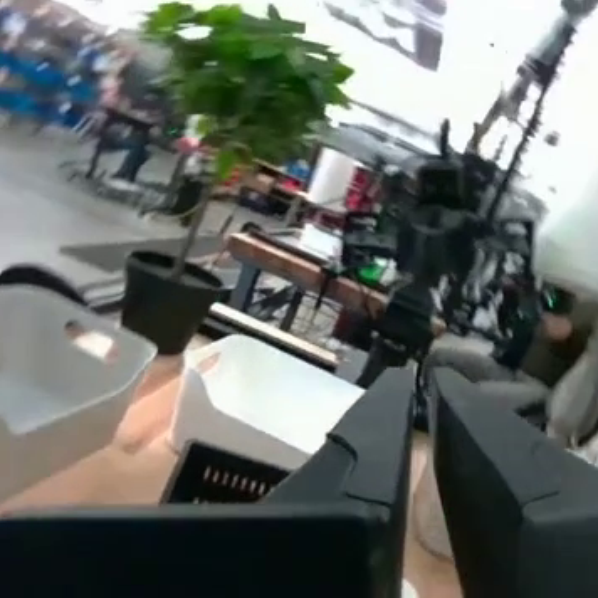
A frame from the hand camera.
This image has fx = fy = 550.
Relative to the jaws, the side-to-side position of the black slotted basket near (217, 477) is 12.5 centimetres to the left.
On the wrist cam picture, the black slotted basket is away from where the fingers aim, vertically, by 19.8 centimetres down.
Along the gripper's pointing direction, the black slotted basket lies ahead of the fingertips by 22.6 centimetres.
